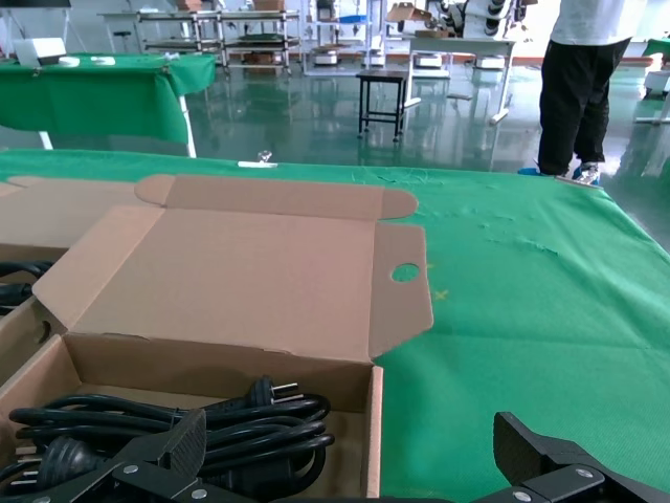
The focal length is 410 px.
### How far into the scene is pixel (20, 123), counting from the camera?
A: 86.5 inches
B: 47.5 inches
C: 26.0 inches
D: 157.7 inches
A

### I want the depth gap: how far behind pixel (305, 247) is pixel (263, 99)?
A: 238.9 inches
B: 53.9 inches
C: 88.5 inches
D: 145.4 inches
D

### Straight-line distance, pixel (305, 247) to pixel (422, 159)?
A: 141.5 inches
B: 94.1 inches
B

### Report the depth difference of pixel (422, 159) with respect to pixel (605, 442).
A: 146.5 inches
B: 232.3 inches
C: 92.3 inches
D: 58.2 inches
C

